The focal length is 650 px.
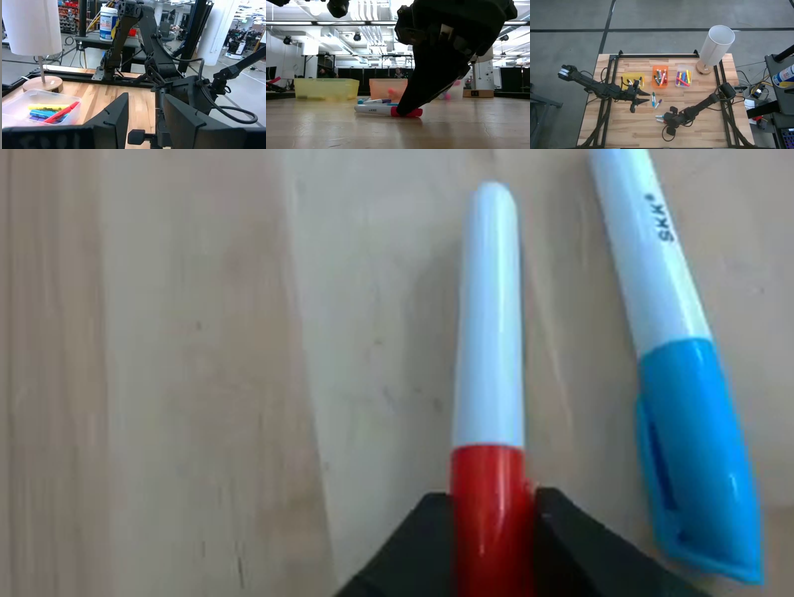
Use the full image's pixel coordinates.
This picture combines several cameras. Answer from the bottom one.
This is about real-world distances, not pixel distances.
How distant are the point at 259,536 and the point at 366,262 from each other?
4.8 cm

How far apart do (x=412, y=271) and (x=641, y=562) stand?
0.059 meters

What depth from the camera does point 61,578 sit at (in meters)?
0.107

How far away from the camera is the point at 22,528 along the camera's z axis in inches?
4.38

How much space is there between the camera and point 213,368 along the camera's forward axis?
0.112m

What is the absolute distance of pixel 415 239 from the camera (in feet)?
0.366

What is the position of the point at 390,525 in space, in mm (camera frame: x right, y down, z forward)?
(-1, 23, 98)

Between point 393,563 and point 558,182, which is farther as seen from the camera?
point 558,182

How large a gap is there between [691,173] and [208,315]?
8.4 cm

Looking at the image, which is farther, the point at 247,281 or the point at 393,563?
the point at 247,281

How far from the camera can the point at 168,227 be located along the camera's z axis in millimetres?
123

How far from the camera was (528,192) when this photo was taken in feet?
0.359

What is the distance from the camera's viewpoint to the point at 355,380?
0.106 m

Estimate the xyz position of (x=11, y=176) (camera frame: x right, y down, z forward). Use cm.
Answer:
(-7.6, -3.9, 13.6)

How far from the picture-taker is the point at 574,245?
10.5 cm

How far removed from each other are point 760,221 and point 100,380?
0.113 metres

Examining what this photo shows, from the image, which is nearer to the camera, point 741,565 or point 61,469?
point 741,565
